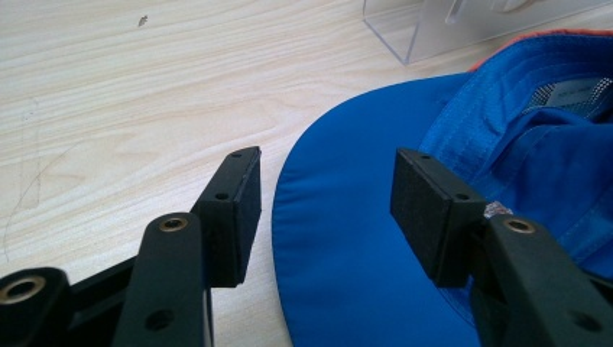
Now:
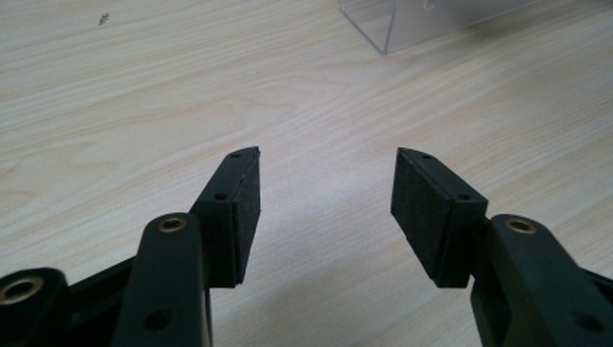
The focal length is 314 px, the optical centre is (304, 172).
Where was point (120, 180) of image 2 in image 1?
[161, 168]
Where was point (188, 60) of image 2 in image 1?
[222, 61]
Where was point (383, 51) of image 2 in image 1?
[405, 61]
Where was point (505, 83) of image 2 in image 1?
hidden
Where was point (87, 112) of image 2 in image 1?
[129, 105]
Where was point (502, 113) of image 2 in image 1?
hidden
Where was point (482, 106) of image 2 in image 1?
hidden
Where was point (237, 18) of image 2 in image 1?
[267, 24]
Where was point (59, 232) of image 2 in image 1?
[107, 213]
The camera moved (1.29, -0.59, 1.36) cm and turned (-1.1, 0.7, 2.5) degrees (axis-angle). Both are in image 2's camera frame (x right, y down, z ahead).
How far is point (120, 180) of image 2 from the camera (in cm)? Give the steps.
In image 1: (161, 168)
Lens distortion: small
Corrected for the turn = (161, 168) rotated by (1.1, -0.7, -2.5) degrees = (156, 168)
Parallax in x = 156 − 120 = 36 px
Pixels from centre = 156 − 304 = -148 px
Depth = (focal length × move right − pixels from centre × move ahead) ÷ parallax = (314 × 1.29 − (-148) × 1.36) ÷ 36 = (405.06 − (-201.28)) ÷ 36 = 606.34 ÷ 36 = 16.8 cm
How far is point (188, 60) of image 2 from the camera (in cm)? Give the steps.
In image 1: (222, 61)
Lens distortion: small
Corrected for the turn = (222, 61) rotated by (1.1, -0.7, -2.5) degrees = (212, 58)
Parallax in x = 212 − 188 = 24 px
Pixels from centre = 212 − 304 = -92 px
Depth = (focal length × move right − pixels from centre × move ahead) ÷ parallax = (314 × 1.29 − (-92) × 1.36) ÷ 24 = (405.06 − (-125.12)) ÷ 24 = 530.18 ÷ 24 = 22.1 cm
